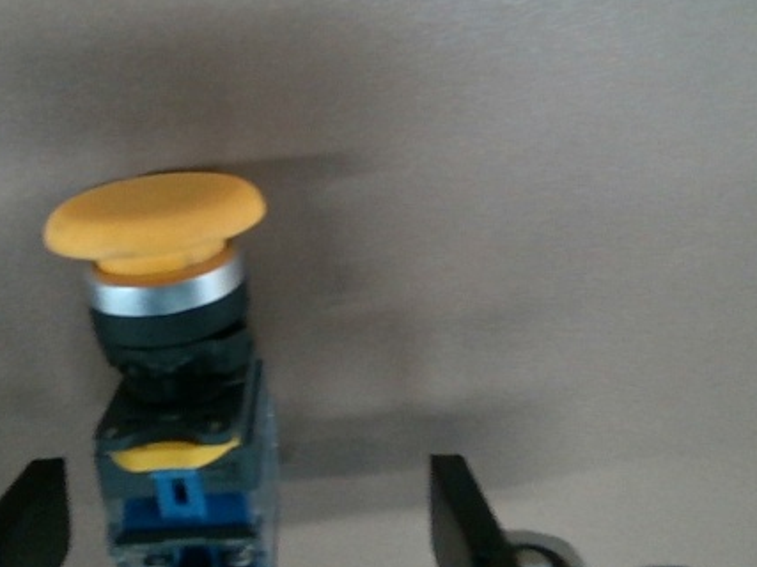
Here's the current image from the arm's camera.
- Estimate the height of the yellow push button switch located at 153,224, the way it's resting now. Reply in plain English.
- As it sits, the yellow push button switch located at 153,224 is 0.026 metres tall.
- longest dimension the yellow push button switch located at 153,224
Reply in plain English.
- The estimate for the length of the yellow push button switch located at 153,224 is 0.040 metres.
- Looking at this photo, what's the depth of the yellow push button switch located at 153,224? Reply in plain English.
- The camera sees the yellow push button switch located at 153,224 at a depth of 0.121 metres.
